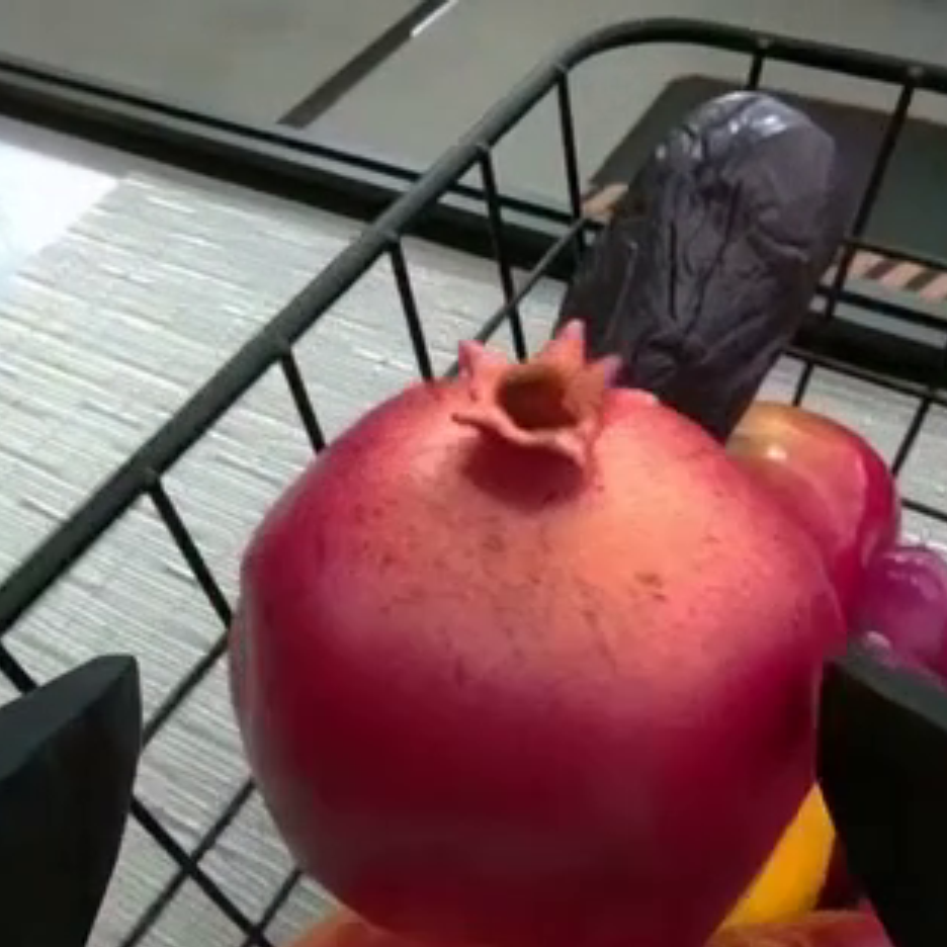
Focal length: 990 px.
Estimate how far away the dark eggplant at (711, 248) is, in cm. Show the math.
Physical size ≈ 3.9 cm
Edge pixels: (624, 192), (806, 308)
Apparent size = sqrt((806 - 624)^2 + (308 - 192)^2) = 216 px
Depth = focal length * physical size / apparent size = 990 * 3.9 / 216 = 17.9 cm
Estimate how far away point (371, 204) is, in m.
0.356
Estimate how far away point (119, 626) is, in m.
0.260
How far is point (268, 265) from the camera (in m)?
0.351
